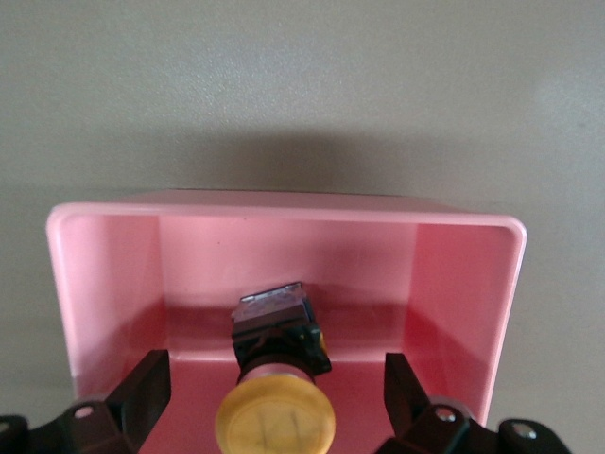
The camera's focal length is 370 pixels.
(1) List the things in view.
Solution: Pink box, yellow round button with a black body, black gripper fingers, grey surface
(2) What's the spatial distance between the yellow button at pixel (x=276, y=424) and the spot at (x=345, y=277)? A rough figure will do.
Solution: 0.09 m.
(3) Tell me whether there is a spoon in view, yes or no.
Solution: No, there is no spoon.
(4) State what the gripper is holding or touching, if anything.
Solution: The gripper's fingers are open and do not appear to be holding anything.
